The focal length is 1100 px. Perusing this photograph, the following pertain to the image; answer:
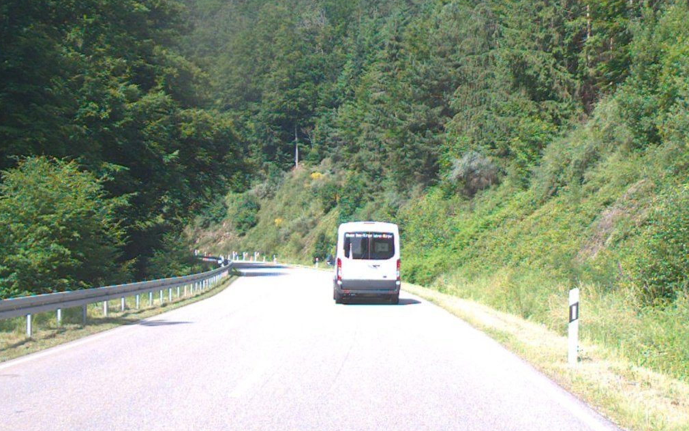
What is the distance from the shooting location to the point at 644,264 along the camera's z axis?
2285 cm

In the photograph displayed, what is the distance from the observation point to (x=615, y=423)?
10.1m

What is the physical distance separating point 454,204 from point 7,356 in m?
64.3

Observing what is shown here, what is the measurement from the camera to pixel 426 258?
6873 cm

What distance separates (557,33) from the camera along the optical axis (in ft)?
218

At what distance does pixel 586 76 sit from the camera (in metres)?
64.8

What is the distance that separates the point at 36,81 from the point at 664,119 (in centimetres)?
3390

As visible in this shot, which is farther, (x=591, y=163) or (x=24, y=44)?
(x=24, y=44)

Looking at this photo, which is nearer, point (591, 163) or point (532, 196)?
point (591, 163)

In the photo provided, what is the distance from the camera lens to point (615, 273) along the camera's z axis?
1068 inches

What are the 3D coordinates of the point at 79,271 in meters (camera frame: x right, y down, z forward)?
(-10.68, 2.15, 45.16)

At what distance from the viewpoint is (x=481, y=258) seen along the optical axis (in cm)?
5343

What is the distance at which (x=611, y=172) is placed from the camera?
41914mm

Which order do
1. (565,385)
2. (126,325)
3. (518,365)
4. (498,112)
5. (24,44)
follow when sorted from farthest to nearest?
(498,112)
(24,44)
(126,325)
(518,365)
(565,385)

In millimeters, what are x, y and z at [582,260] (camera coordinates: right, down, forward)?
(7468, 1327, 34128)

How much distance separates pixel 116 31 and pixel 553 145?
89.3ft

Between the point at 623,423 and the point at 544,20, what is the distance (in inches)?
2288

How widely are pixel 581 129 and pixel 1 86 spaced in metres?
29.6

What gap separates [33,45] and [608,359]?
1790 inches

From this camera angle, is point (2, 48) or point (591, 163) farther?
point (2, 48)

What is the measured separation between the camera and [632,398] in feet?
37.7

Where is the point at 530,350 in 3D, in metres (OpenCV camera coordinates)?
(2.95, 2.05, 17.30)

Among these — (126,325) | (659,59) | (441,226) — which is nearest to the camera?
(126,325)
